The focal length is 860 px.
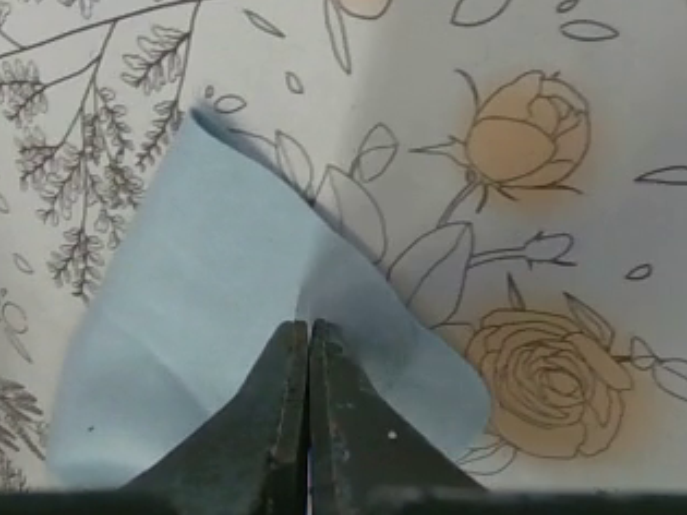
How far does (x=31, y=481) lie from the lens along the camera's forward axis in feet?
0.723

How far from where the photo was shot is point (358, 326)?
0.149 m

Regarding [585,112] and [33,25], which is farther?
[33,25]

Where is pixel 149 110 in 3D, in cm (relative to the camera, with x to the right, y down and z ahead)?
(-3.6, -2.7, 15.7)

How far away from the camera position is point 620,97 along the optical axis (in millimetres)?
115

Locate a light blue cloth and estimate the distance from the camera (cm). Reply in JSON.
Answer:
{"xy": [201, 293], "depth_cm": 16.5}

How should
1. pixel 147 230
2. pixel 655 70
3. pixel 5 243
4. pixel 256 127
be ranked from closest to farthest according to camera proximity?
pixel 655 70
pixel 256 127
pixel 147 230
pixel 5 243

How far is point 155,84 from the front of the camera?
0.154 metres

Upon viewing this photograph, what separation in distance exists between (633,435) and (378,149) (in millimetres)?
59

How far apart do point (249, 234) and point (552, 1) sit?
0.220 feet

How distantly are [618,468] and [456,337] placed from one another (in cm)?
3.2

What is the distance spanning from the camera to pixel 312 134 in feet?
0.463

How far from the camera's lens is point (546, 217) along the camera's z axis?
0.126 m

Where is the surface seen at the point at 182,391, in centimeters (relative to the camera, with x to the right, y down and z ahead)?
(-3.4, 2.8, 17.7)

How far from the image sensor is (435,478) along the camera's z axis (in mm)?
80

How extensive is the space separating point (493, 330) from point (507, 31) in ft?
0.153

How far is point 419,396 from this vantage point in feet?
0.485

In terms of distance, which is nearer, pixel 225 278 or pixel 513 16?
pixel 513 16
